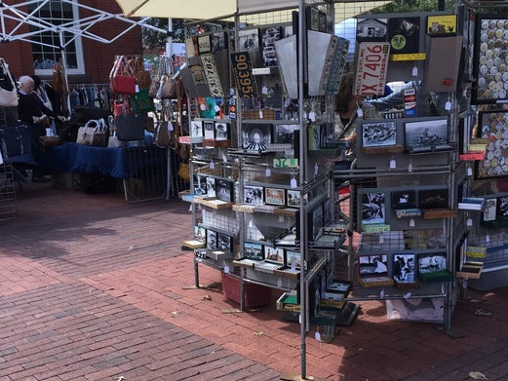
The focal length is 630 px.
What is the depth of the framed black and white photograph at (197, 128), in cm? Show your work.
Opposite edges: (196, 118), (196, 137)
Physical size ≈ 18.0 cm
Apparent size = 137 - 118 = 19 px
Depth = focal length × physical size / apparent size = 630 × 18.0 / 19 = 596.8 cm
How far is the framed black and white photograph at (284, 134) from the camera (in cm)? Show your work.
Opposite edges: (273, 130), (298, 130)
Physical size ≈ 21.2 cm
Apparent size = 298 - 273 = 25 px
Depth = focal length × physical size / apparent size = 630 × 21.2 / 25 = 534.2 cm
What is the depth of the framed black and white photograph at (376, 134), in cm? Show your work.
Opposite edges: (361, 134), (397, 134)
Physical size ≈ 27.6 cm
Apparent size = 397 - 361 = 36 px
Depth = focal length × physical size / apparent size = 630 × 27.6 / 36 = 483.0 cm
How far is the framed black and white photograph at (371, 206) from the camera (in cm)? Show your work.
Opposite edges: (372, 191), (372, 225)
Physical size ≈ 26.2 cm
Apparent size = 225 - 191 = 34 px
Depth = focal length × physical size / apparent size = 630 × 26.2 / 34 = 485.5 cm
